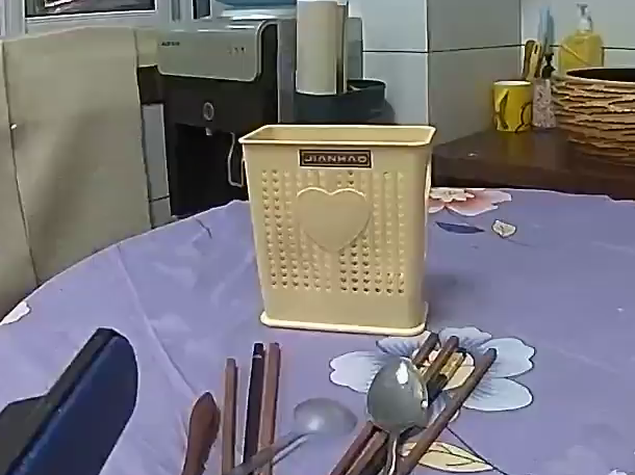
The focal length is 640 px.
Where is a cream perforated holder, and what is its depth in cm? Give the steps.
Position in the image: (336, 199)
Opposite edges: (251, 227), (424, 230)
Span in the image = sqrt((424 - 251)^2 + (230 - 227)^2) = 173 px
Real span ≈ 13.2 cm
Distance from the camera = focal length * real span / span in the image = 640 * 13.2 / 173 = 48.8 cm
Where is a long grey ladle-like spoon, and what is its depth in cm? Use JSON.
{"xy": [330, 419], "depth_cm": 36.7}
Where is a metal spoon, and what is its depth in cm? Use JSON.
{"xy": [394, 395], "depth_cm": 36.5}
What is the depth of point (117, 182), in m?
1.232
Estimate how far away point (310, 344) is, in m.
0.470
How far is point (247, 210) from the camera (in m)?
0.775
